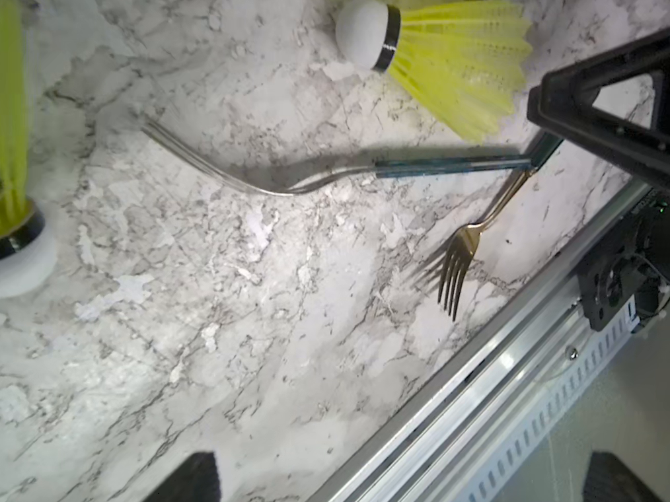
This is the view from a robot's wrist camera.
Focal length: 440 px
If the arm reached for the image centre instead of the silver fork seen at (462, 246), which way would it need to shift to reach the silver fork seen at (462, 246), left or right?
right
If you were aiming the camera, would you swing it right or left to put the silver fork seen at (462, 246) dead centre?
right
